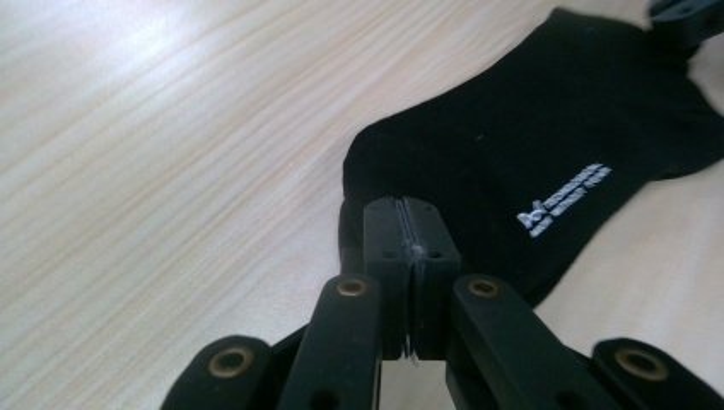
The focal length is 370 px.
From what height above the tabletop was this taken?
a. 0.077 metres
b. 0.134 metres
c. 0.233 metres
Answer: b. 0.134 metres
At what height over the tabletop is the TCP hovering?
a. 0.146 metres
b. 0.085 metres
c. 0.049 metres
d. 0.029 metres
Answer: d. 0.029 metres
